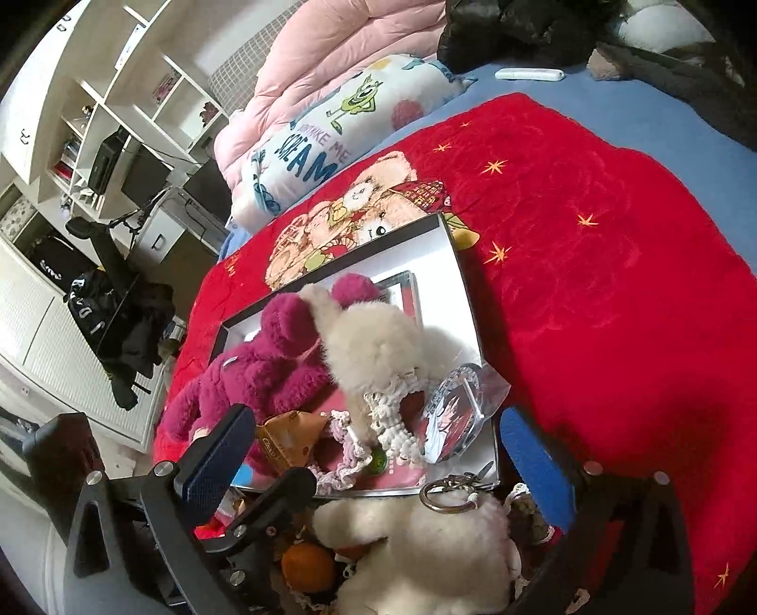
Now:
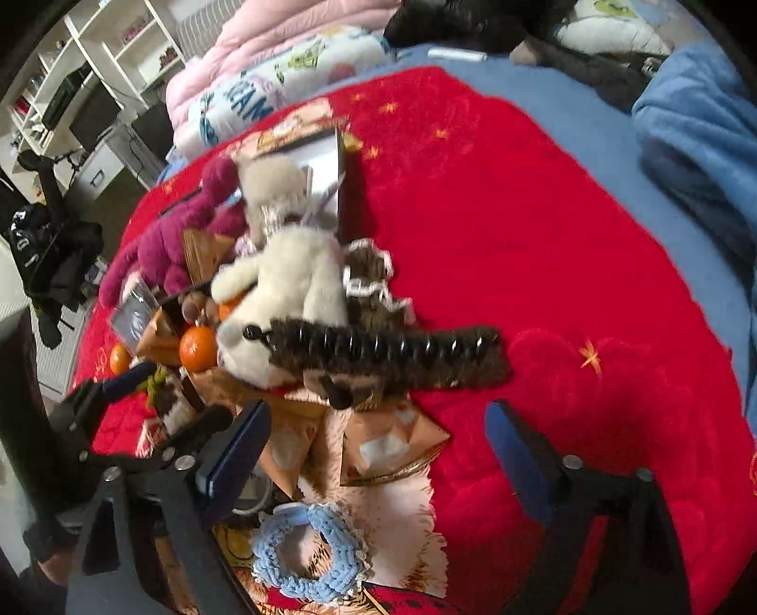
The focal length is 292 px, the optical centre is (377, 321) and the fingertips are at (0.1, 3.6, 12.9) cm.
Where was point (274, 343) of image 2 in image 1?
out of view
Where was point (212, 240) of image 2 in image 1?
[295, 427]
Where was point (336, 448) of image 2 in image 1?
out of view
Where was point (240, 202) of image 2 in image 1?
[319, 348]
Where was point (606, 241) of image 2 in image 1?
out of view
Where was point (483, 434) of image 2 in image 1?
out of view
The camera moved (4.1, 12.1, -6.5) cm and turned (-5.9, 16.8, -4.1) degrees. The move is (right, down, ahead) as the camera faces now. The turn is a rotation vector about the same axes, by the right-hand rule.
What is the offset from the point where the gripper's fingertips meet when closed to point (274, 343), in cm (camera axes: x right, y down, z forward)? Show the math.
Same point in image 1: out of view, so can't triangulate
Depth: about 13.6 cm
Right of the camera: about -5.0 cm
Down from the camera: about 1.1 cm
From the fingertips = (right, down, depth) - fingertips = (-5.0, 1.1, 13.6) - (0.1, 3.6, 12.9) = (-5.1, -2.5, 0.7) cm
Would closing now pinch that exact spot? no
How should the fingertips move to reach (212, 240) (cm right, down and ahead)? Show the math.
Same point in image 1: (295, 427)
Lens distortion: too large to triangulate
Depth: about 22.7 cm
Right of the camera: about -15.0 cm
Down from the camera: about -7.3 cm
From the fingertips = (right, down, depth) - fingertips = (-15.0, -7.3, 22.7) - (0.1, 3.6, 12.9) = (-15.1, -10.9, 9.8) cm
Would closing now pinch that exact spot? no
